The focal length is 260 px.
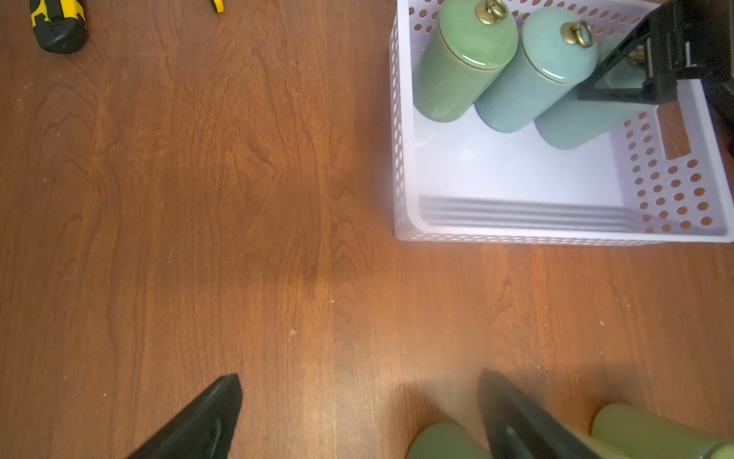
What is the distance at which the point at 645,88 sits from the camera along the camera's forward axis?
0.722 feet

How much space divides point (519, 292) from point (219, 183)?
339mm

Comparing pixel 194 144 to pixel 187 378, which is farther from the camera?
pixel 194 144

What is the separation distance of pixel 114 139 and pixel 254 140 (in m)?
0.128

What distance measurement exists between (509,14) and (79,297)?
449 mm

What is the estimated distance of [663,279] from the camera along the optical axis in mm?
323

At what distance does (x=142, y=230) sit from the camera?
0.237 meters

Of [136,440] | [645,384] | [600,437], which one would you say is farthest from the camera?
[645,384]

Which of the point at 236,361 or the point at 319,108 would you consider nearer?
the point at 236,361

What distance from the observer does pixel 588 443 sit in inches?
8.28

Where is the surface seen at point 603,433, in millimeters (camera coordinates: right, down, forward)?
(249, 192, 264)

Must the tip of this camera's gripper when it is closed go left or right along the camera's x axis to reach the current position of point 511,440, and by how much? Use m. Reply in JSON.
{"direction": "right", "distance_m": 0.046}

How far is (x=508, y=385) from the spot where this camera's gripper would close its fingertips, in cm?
4.9

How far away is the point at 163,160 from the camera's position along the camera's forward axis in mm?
251

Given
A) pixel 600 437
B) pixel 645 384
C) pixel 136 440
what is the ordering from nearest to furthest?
pixel 136 440, pixel 600 437, pixel 645 384

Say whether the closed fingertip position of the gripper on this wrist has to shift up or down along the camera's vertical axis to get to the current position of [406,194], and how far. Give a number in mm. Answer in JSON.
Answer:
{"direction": "up", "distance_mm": 79}

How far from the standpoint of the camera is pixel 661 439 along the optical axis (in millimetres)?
225

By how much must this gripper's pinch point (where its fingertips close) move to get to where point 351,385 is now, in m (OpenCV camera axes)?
(-0.010, 0.084, 0.149)

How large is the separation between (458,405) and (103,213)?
379 millimetres

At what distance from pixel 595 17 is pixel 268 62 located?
1.236 feet

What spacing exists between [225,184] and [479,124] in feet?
0.984

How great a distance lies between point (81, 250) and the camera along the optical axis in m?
0.227

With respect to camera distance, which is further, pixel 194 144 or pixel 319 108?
pixel 319 108

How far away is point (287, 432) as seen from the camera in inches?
9.00

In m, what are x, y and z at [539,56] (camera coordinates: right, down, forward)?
(0.167, -0.156, 0.241)

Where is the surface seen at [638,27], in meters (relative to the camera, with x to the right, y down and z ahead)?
(0.238, -0.167, 0.221)

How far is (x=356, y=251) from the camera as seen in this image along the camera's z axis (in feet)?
0.876
